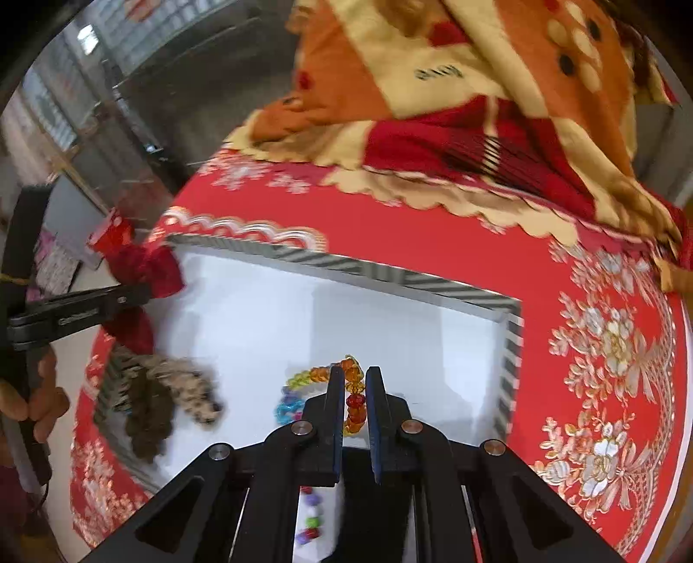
Out of the spot at pixel <487, 382> and the spot at pixel <348, 324>, which is closer in? Answer: The spot at pixel <487, 382>
Where along the depth axis is the white tray @ <390, 277>, counting from the camera, in inches? Answer: About 7.0 inches
Along the optical axis, what's the offset from the spot at pixel <366, 297> to the spot at pixel <319, 173>, in inches? Answer: About 2.9 inches
Need to know if the spot at pixel <238, 415> is further from the camera than the spot at pixel <207, 141>. Answer: Nope
From where this photo was taken, how far away is the spot at pixel <284, 294>, in inches? Answer: About 8.5 inches
Checking: how far is the spot at pixel <366, 297> from the white tray @ <390, 277>, in inches? Answer: About 1.2 inches
